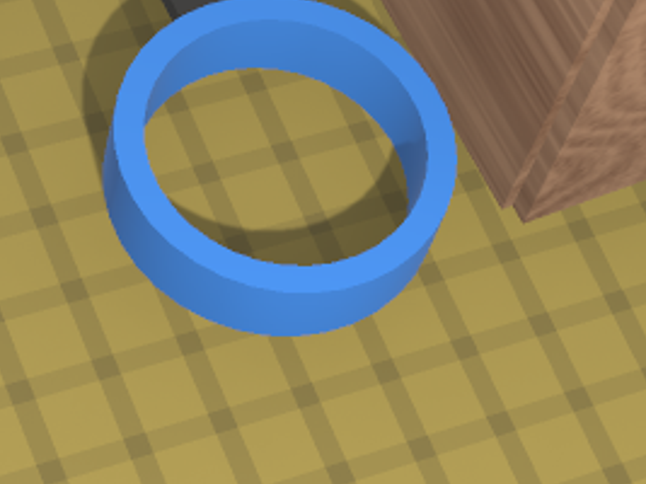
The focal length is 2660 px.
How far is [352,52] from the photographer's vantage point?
0.722 m

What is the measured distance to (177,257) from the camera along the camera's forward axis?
0.679 m

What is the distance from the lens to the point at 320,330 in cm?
69.8

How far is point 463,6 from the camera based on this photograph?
2.333ft
